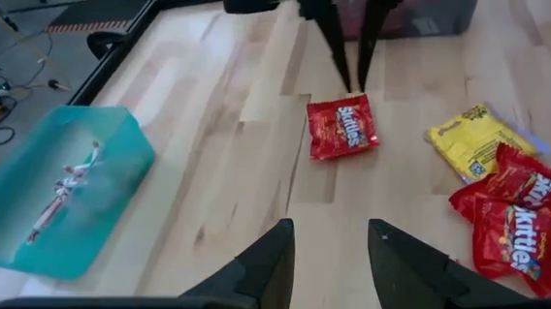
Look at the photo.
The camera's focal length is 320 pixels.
Q1. From this camera angle, which side of the red packet at pixel (342, 132) should you search to find the yellow candy packet at pixel (466, 139): right or left?
A1. right

Q2. Would at least one of these be false in the camera view: 'the yellow candy packet at pixel (466, 139) is right of the gripper', 'the gripper is left of the yellow candy packet at pixel (466, 139)'?
A2. no

